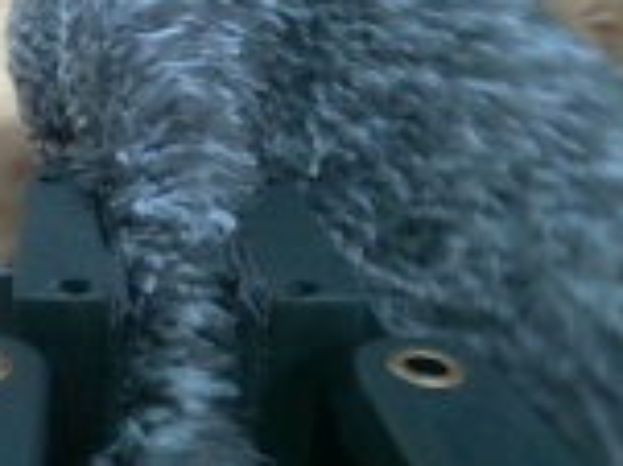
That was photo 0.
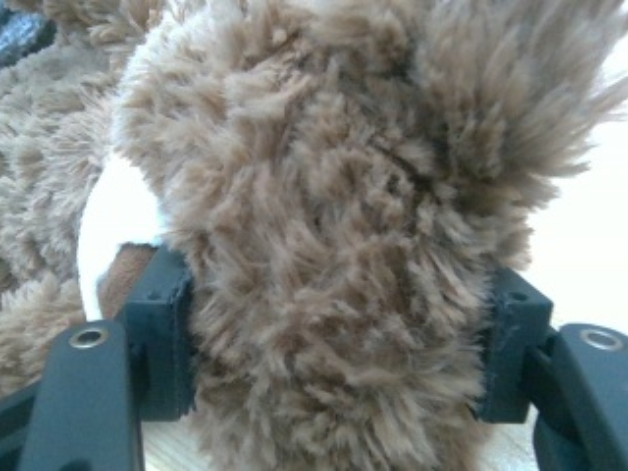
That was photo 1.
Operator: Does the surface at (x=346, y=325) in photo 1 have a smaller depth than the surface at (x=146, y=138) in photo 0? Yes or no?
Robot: Yes
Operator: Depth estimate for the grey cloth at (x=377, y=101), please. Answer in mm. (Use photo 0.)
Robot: 130 mm
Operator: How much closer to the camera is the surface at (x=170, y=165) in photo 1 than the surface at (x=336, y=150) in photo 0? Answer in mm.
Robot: 40 mm
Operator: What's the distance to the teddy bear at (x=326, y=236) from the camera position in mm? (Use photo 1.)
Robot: 79 mm
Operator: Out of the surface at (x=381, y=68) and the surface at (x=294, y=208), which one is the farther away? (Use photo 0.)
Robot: The surface at (x=381, y=68)
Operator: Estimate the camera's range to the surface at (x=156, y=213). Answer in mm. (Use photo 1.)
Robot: 90 mm
